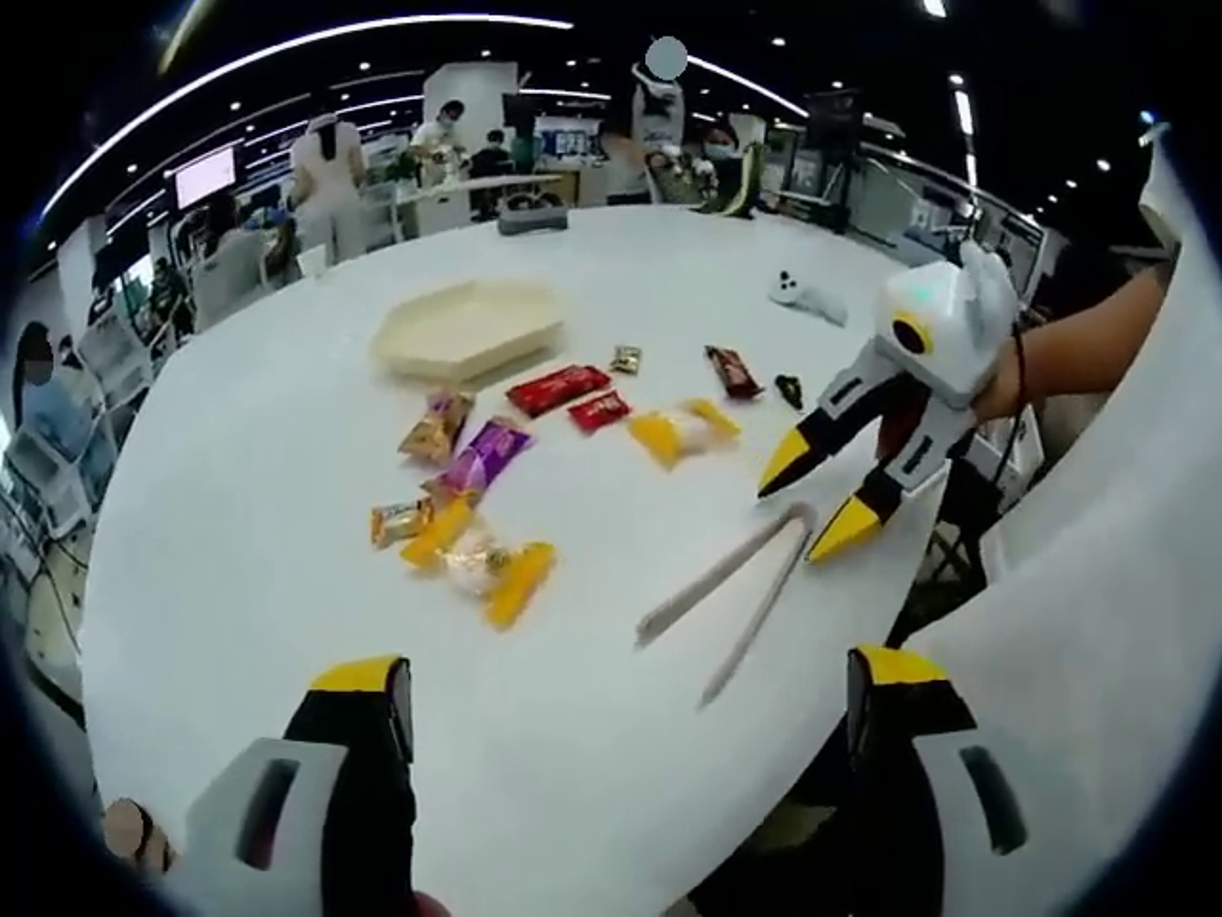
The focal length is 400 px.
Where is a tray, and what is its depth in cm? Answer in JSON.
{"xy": [455, 333], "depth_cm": 40.4}
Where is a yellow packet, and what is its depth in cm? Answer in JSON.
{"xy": [680, 430], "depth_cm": 28.2}
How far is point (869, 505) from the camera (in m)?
0.196
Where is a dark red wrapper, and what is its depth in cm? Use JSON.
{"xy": [537, 396], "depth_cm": 31.1}
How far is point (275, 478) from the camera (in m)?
0.245
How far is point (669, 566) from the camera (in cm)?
22.4
